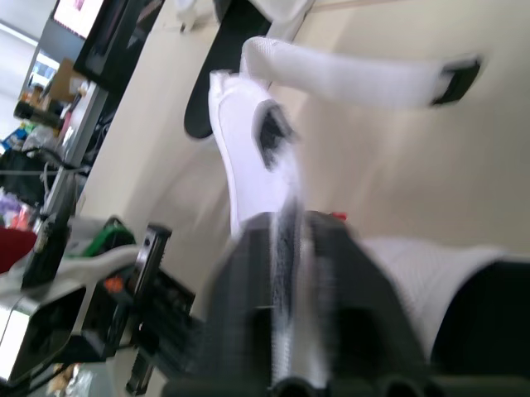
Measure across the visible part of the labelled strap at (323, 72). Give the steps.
Physical span ≈ 10.7 cm
Endpoints: (241, 65), (470, 85)
Span in pixels = sqrt((470 - 241)^2 + (85 - 65)^2) = 230 px
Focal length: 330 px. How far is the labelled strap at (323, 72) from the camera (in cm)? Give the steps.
Distance from the camera = focal length * physical span / span in pixels = 330 * 10.7 / 230 = 15.4 cm
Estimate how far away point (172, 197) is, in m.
0.350
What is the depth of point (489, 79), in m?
0.146
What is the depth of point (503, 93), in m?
0.139
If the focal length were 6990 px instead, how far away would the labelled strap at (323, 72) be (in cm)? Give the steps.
Distance from the camera = focal length * physical span / span in pixels = 6990 * 10.7 / 230 = 325.2 cm
